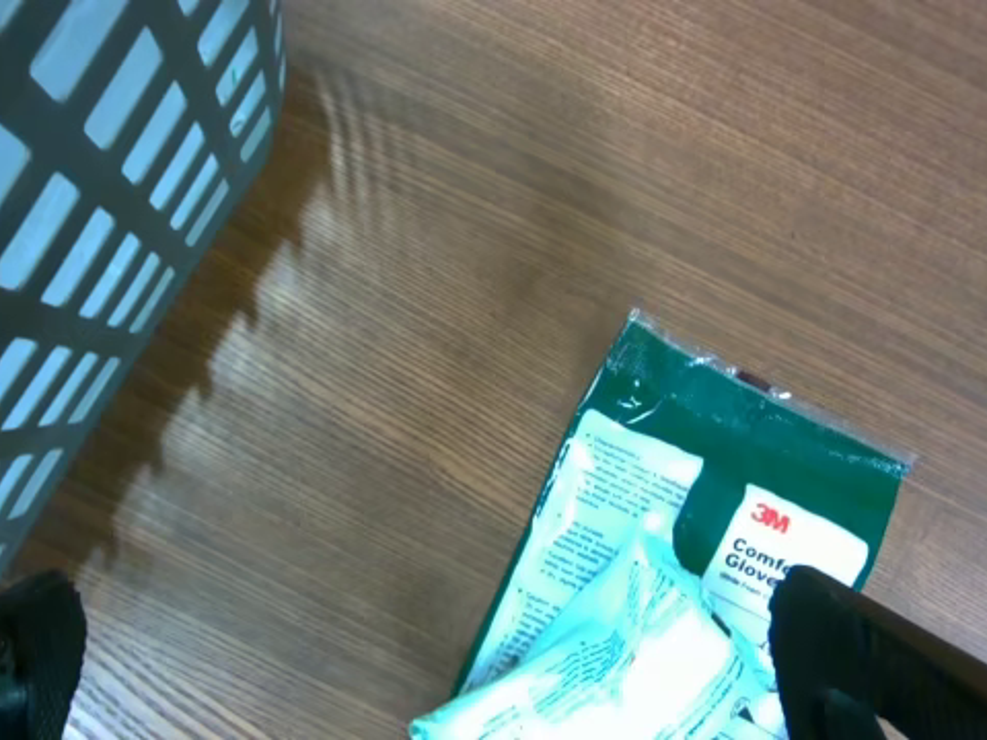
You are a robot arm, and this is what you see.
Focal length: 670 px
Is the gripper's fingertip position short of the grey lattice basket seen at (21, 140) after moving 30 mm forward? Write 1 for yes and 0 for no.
1
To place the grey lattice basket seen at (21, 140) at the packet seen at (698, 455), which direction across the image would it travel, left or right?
Right.
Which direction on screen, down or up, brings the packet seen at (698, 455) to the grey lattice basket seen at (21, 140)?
Up.
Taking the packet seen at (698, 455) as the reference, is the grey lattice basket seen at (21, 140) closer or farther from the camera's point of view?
Closer.
